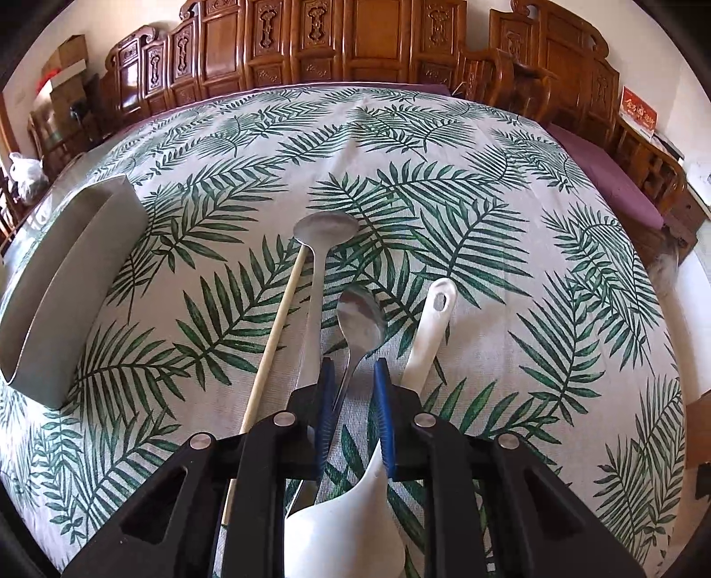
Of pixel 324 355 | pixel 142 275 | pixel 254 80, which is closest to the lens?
pixel 324 355

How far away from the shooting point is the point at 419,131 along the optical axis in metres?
0.281

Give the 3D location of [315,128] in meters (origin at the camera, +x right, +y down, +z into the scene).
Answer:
(-0.046, -0.207, 0.281)

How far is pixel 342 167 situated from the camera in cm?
22.7

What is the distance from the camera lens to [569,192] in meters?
0.230

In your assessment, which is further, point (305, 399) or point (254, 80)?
point (254, 80)

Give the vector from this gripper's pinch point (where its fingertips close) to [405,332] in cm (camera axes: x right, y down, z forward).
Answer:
(2.6, -2.0, 1.1)

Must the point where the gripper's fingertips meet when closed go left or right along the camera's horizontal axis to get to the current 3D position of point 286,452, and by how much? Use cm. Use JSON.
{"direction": "left", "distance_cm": 2.0}

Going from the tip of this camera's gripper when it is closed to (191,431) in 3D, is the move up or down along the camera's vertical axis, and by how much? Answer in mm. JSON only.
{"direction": "down", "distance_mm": 30}

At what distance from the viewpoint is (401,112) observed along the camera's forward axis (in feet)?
1.054

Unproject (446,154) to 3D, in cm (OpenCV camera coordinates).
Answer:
(9.8, -15.3, 24.8)

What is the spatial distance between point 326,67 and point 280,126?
2.873ft

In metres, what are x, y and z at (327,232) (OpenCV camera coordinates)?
(-0.017, -0.044, 0.174)

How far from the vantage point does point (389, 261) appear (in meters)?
0.166

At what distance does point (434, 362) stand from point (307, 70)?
3.966 ft

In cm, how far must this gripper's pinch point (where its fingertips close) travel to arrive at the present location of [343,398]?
1.3

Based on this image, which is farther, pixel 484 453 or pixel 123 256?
pixel 123 256

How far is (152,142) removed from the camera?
0.340 meters

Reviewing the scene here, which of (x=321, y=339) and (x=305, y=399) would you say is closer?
(x=305, y=399)

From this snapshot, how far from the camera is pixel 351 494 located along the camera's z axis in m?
0.084

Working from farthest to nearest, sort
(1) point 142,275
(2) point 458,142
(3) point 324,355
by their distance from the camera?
(2) point 458,142 > (1) point 142,275 > (3) point 324,355

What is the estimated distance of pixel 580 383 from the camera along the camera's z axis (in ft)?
0.386

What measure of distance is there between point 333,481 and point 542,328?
144 millimetres

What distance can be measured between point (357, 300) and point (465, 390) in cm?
7.4

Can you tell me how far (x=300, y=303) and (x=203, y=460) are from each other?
0.103 metres

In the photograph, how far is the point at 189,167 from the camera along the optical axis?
0.252m

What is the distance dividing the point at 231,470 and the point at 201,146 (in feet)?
1.250
